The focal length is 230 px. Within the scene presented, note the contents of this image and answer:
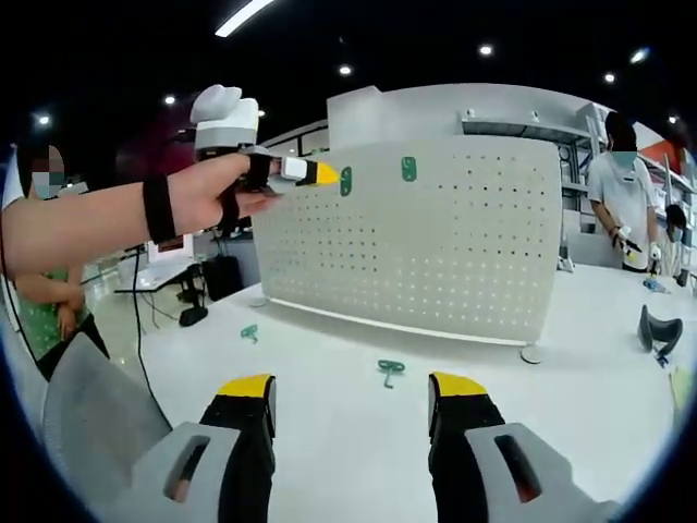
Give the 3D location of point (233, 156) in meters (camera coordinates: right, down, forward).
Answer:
(-0.112, -0.108, 0.178)

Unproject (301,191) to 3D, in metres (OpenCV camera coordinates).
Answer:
(-0.113, -0.176, 0.486)

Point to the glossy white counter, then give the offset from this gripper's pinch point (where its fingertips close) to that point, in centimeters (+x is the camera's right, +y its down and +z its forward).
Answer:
(327, 426), offset (-4.3, 14.6, 11.8)

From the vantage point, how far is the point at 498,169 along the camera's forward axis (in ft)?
0.947

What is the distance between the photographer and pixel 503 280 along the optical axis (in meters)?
0.334

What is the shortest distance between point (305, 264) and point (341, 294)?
11.4cm

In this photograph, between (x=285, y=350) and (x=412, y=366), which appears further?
(x=285, y=350)

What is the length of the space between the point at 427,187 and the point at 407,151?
2.85 inches

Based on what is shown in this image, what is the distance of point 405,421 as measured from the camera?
24.4cm

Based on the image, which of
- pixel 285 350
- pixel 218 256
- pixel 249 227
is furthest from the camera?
pixel 249 227

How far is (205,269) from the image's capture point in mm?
2499

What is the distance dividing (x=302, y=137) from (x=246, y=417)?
178.49 inches

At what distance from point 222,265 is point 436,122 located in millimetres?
3071

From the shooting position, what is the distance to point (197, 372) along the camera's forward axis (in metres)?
0.333

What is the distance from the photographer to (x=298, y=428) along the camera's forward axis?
240 millimetres

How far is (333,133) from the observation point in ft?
8.792

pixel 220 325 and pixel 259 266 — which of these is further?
pixel 259 266

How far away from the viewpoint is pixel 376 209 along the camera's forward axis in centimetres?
41.6
